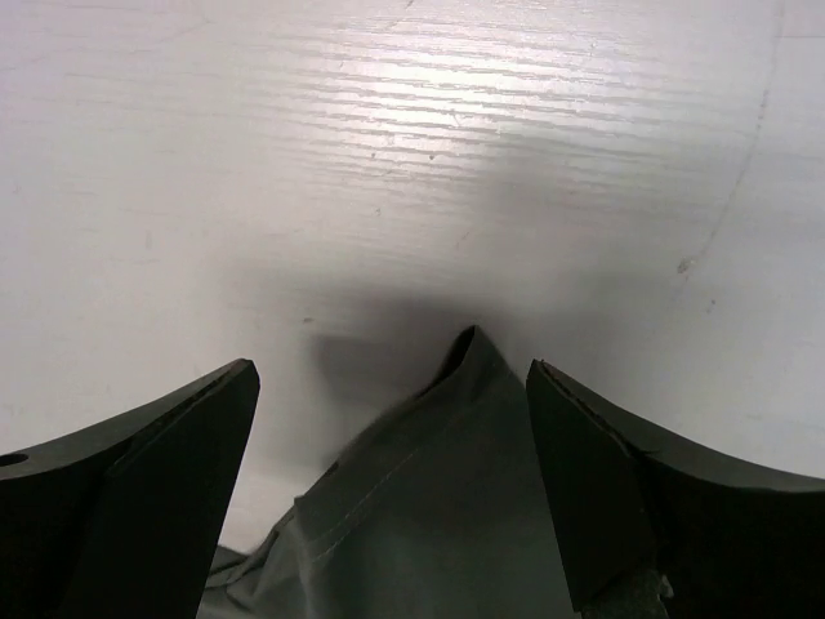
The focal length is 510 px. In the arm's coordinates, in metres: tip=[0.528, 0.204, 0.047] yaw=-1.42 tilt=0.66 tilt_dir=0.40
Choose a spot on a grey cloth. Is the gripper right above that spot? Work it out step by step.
Grey cloth: pixel (428, 525)
Going straight down, the gripper lands at: (409, 346)
Offset right in the picture ≈ 0.007 m
Offset up in the picture ≈ -0.074 m
Picture right, in the arm's axes = (cos(yaw), sin(yaw)) = (cos(-1.42), sin(-1.42)) = (0.150, -0.989)
Picture up, in the arm's axes = (-sin(yaw), cos(yaw)) = (0.989, 0.150)
Move = offset right × picture right + offset up × picture up = 0.007 × (0.150, -0.989) + (-0.074) × (0.989, 0.150) = (-0.072, -0.018) m
Target = tip + move = (0.528, 0.204) + (-0.072, -0.018) = (0.456, 0.186) m
Length of the move = √((-0.072)² + (-0.018)²) = 0.074 m
Lined up (within 0.02 m)? 0.074 ≥ 0.02, so no
